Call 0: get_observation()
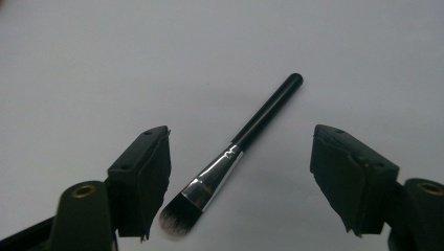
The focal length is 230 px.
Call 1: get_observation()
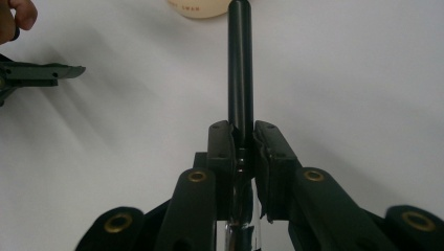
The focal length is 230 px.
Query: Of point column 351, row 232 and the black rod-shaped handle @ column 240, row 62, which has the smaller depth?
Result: That would be point column 351, row 232.
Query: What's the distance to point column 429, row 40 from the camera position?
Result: Depth: 16.4 cm.
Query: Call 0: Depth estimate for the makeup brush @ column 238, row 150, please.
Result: Depth: 15.5 cm.
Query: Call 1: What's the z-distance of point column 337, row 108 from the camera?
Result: 16.4 cm or so.
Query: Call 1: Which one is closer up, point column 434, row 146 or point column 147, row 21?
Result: Point column 434, row 146 is the nearer one.
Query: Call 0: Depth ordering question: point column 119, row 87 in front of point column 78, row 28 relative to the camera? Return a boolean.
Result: True
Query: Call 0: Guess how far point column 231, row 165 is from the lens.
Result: I'd say 15.3 cm.
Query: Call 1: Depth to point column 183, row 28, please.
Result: Roughly 23.2 cm.
